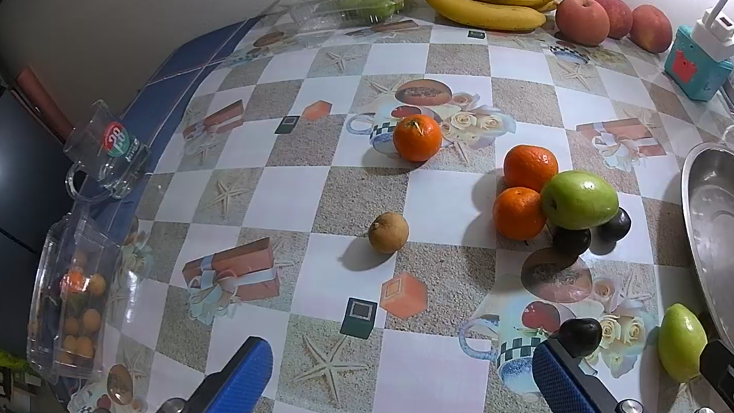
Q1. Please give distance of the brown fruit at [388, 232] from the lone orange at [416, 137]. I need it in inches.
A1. Roughly 2.9 in

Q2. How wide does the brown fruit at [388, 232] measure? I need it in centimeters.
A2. Roughly 2.7 cm

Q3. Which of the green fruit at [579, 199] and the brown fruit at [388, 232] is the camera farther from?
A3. The brown fruit

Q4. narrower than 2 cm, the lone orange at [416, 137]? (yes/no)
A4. No

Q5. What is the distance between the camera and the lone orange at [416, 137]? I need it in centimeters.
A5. Roughly 21.4 cm

